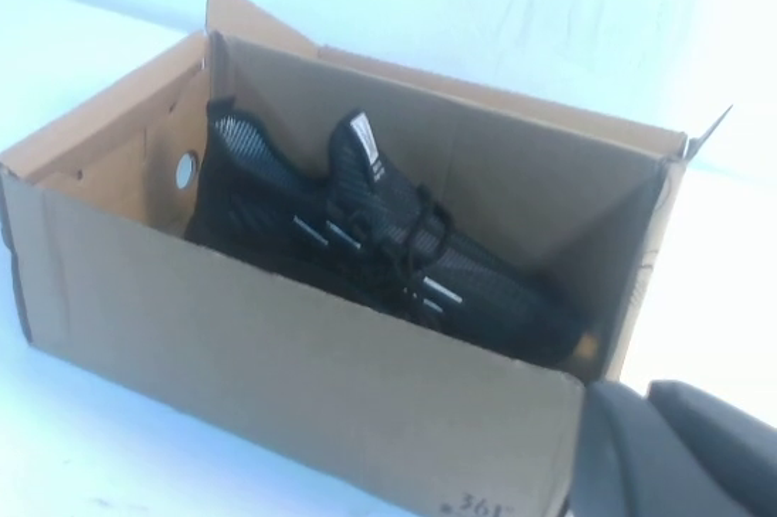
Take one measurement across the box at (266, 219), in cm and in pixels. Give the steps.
Physical span: about 30.8 cm
Edges: (36, 132), (622, 354)
Span in the image = sqrt((622 - 36)^2 + (354 - 132)^2) = 627 px
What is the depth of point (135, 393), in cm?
48.3
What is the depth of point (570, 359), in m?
0.490
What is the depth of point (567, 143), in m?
0.495
